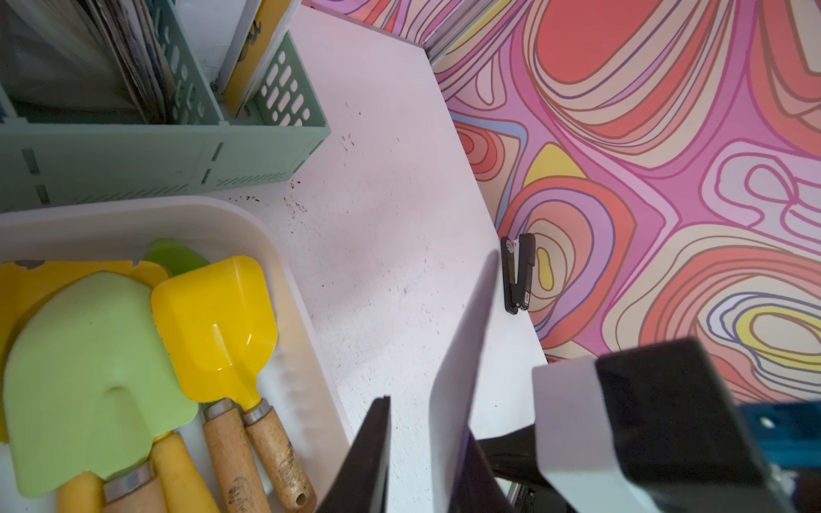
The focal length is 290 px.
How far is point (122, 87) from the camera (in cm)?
19.0
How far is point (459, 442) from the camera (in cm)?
7.1
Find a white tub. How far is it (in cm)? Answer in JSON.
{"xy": [112, 230], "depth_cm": 16.0}
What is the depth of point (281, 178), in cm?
28.7
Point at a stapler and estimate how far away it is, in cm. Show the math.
Location: (517, 250)
Edges: (517, 237), (521, 309)
Apparent span = sqrt((521 - 517)**2 + (309 - 237)**2) = 72 px
Physical span ~ 14.3 cm
Depth = focal length * physical span / apparent span = 290 * 14.3 / 72 = 57.6 cm
